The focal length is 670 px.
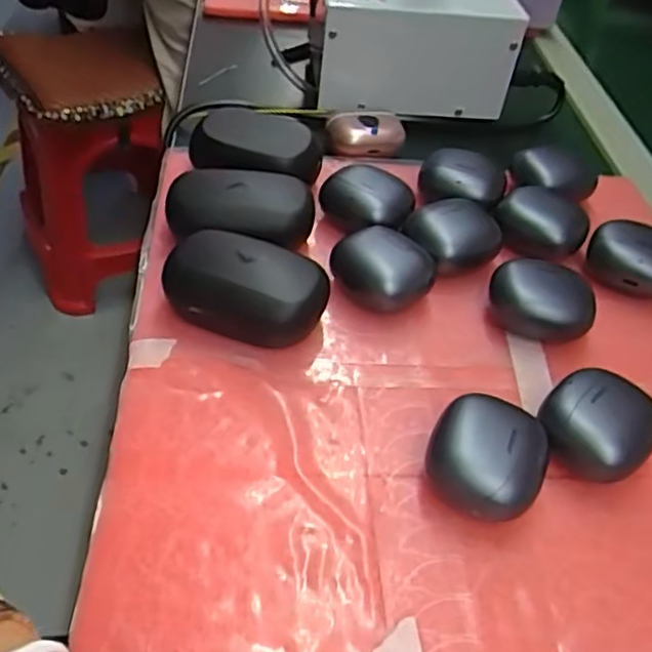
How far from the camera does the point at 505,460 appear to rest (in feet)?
0.948

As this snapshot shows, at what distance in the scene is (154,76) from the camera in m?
1.158

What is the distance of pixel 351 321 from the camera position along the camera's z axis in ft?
1.251

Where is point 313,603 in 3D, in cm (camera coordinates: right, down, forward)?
(-0.5, 11.0, 26.8)

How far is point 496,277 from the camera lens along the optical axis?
1.250 ft

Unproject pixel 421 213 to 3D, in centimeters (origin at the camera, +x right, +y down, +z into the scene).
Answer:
(5.8, -6.8, 40.7)

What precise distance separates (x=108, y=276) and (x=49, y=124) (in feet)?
1.032

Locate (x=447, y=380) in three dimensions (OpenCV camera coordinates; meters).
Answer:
(0.064, 0.029, 0.354)

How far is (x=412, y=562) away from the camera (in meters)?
0.283

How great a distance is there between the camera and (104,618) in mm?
256

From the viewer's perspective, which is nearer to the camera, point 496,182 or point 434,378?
point 434,378

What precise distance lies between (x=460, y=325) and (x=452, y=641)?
0.569ft

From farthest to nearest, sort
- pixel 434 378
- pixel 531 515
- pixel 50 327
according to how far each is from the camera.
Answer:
pixel 50 327 → pixel 434 378 → pixel 531 515

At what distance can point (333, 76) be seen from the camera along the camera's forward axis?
530 mm

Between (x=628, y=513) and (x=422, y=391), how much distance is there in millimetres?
110

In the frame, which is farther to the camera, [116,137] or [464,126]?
[116,137]

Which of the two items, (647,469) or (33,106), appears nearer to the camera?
(647,469)

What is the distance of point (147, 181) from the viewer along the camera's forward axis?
1.578 meters

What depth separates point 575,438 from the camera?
30.9cm

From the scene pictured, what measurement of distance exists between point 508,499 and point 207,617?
0.432 feet

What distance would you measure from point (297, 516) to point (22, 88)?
41.00 inches

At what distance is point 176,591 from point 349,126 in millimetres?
346

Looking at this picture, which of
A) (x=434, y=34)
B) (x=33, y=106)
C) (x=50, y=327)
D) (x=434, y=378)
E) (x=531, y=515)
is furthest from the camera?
(x=50, y=327)
